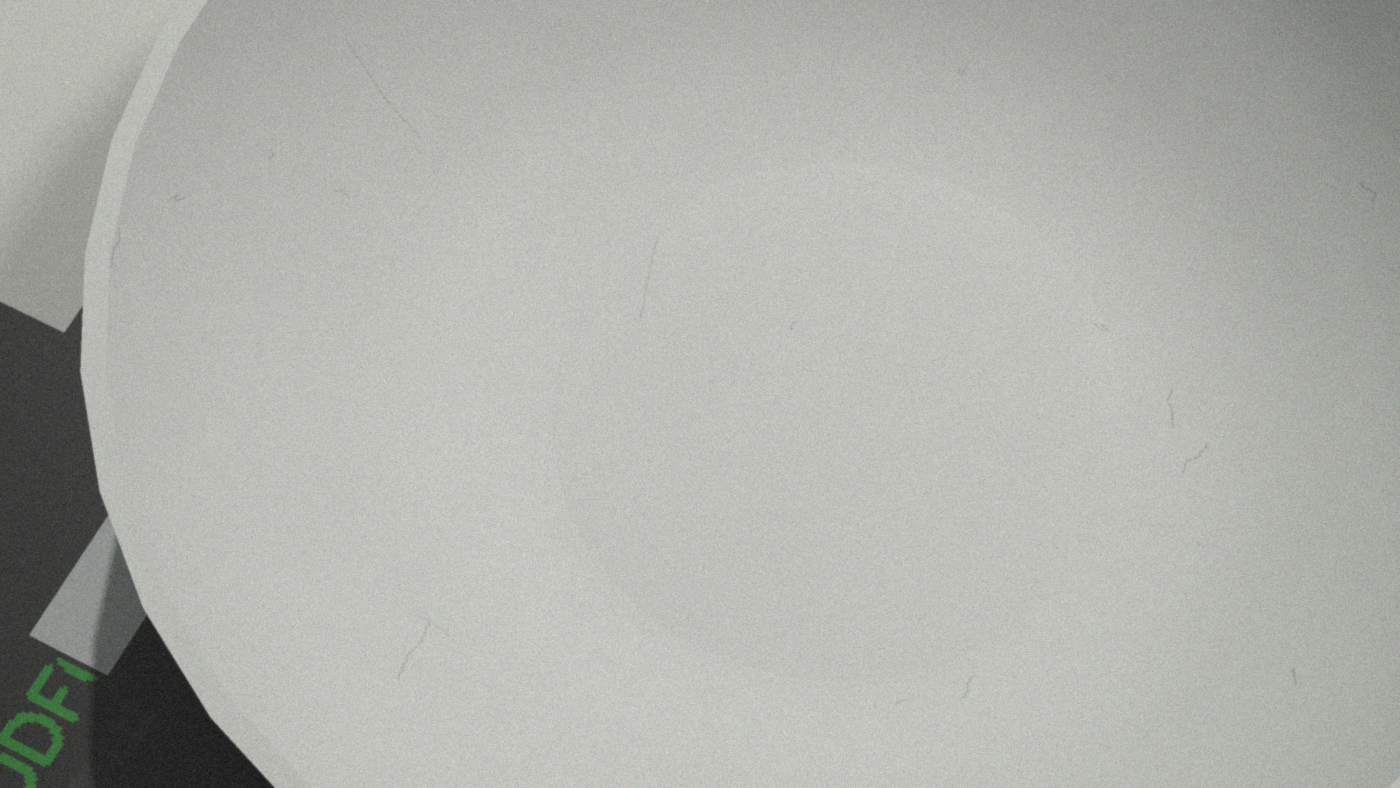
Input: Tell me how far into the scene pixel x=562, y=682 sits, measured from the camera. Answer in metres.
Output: I'd estimate 0.398 m.
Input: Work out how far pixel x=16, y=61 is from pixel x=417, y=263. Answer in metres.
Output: Looks like 0.071 m.
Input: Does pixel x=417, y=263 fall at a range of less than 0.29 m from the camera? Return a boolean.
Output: false
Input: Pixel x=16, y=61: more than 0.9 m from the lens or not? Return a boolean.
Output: false
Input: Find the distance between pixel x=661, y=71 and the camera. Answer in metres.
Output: Its depth is about 0.434 m.
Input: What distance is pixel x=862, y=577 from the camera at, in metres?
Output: 0.405 m or so.
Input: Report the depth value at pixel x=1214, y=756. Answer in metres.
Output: It's about 0.380 m away.
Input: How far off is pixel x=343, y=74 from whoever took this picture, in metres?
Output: Estimated at 0.417 m.
